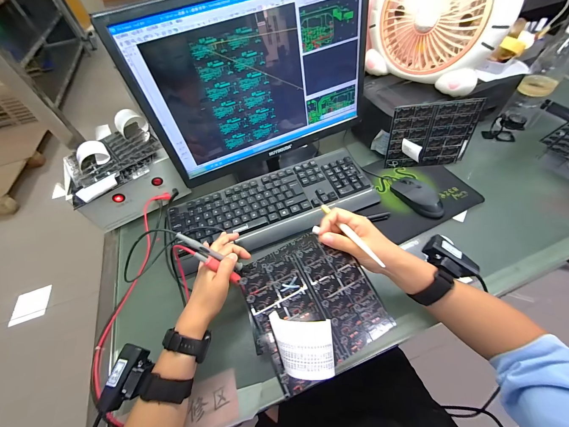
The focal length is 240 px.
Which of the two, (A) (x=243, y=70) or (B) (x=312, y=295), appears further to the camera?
(A) (x=243, y=70)

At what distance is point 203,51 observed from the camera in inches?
15.25

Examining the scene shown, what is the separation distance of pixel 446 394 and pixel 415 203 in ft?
1.45

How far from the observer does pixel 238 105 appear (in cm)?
45.9

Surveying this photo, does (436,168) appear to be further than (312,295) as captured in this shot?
Yes

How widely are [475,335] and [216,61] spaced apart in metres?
0.57

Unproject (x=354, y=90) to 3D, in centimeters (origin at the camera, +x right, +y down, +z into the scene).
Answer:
(15.6, -27.4, 53.7)

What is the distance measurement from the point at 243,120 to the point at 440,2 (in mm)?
467

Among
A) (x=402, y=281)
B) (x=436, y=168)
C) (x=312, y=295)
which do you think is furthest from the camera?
(x=436, y=168)

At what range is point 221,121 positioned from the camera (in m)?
0.46

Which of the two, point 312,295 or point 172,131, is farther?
point 172,131

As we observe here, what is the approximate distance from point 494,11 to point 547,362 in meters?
0.53

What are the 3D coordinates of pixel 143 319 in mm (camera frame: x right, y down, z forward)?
(-253, 191, 435)

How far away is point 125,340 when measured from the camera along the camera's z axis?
0.41 meters

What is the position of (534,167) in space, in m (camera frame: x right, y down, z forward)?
(0.583, -0.107, 0.564)

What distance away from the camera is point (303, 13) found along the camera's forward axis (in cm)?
40.9

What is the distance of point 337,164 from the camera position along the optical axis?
557 mm

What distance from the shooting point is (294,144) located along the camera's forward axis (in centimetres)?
55.0

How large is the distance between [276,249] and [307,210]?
0.338 feet

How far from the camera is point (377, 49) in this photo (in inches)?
22.05

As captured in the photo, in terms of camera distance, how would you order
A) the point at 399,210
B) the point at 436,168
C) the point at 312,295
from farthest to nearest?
the point at 436,168, the point at 399,210, the point at 312,295

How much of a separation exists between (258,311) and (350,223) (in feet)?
0.58

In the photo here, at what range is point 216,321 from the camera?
402 millimetres
